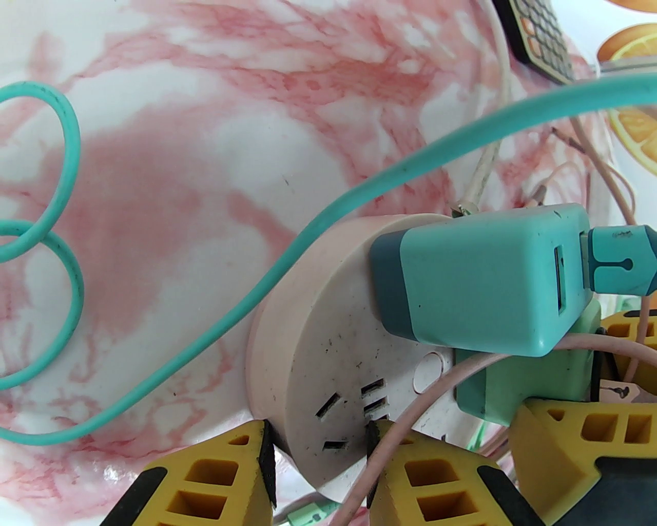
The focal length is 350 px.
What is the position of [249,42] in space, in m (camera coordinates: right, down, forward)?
(-0.023, -0.074, 0.096)

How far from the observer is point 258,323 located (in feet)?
0.323

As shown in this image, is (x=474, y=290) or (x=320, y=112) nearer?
(x=474, y=290)

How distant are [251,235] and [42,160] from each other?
0.069 meters

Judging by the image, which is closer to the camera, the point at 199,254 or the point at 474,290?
the point at 474,290

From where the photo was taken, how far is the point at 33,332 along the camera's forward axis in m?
0.069

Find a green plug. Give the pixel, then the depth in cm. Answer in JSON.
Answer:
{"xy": [518, 384], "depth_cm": 8.2}

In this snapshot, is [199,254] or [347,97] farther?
[347,97]

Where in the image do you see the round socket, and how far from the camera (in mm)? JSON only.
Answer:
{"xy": [308, 354], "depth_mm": 79}

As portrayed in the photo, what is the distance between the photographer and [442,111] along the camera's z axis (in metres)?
0.142

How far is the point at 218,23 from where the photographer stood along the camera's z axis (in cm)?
9.0

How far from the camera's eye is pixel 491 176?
0.162 metres

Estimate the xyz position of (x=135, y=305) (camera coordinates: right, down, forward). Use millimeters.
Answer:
(-50, 11, 85)

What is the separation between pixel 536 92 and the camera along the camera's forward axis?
0.203m

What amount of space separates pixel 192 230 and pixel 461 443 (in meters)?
0.123

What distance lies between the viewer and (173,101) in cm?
8.7

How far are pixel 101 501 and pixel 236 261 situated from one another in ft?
0.321

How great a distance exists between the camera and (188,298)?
0.304 feet

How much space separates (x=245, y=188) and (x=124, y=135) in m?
0.040

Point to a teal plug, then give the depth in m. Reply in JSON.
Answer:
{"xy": [477, 277], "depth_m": 0.062}
